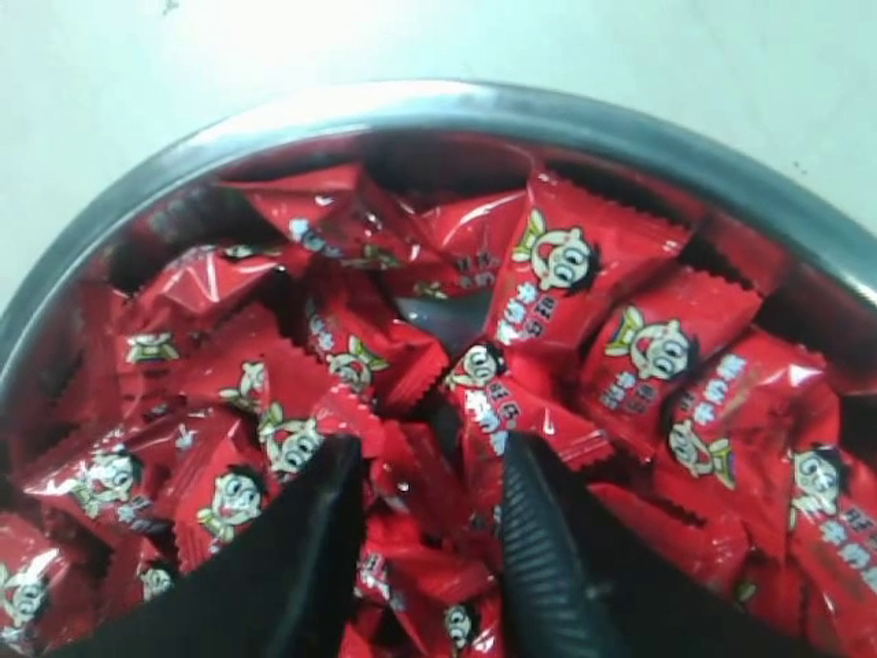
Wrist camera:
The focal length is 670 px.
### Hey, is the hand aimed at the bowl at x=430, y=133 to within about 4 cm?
no

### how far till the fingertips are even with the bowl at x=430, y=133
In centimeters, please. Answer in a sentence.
Depth-wise, along the approach, the bowl at x=430, y=133 lies in front of the fingers by 2 cm.

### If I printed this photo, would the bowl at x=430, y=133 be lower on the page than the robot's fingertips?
No.

